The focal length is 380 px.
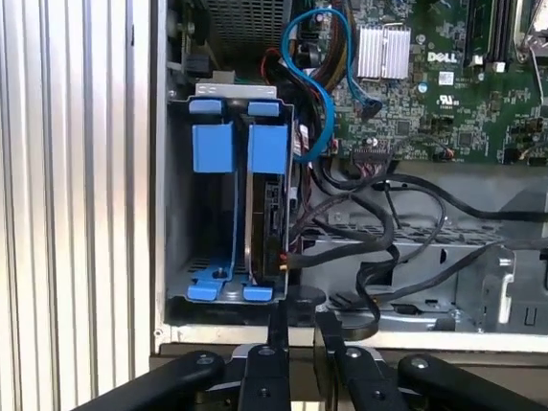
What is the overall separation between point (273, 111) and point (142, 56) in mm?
218

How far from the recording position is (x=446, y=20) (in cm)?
33.2

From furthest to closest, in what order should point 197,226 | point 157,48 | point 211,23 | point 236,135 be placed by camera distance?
1. point 197,226
2. point 211,23
3. point 236,135
4. point 157,48

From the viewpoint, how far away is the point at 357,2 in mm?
329

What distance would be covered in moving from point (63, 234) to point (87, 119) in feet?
0.382

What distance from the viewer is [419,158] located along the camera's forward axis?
0.346 m

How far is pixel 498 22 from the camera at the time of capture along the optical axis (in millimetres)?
318

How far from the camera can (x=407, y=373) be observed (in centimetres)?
9.9

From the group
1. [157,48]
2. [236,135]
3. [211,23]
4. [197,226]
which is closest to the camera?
[157,48]

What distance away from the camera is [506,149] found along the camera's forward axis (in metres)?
0.342

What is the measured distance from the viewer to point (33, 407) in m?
0.391

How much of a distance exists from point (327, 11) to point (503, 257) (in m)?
0.184

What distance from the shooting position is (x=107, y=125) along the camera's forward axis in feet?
1.190

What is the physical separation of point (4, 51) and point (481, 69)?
0.437m

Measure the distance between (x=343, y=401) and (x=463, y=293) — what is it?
208 millimetres

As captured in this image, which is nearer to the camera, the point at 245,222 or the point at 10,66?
the point at 245,222

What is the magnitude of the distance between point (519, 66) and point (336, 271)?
25.1cm

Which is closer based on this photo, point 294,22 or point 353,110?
point 294,22

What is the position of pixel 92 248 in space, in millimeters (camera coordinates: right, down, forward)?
(-182, 43, 376)

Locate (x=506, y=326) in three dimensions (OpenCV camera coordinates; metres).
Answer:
(0.133, 0.069, 0.214)

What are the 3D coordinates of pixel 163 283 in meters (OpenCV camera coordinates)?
(-0.061, 0.043, 0.208)

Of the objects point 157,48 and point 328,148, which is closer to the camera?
point 157,48

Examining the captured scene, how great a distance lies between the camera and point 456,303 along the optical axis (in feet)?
0.900
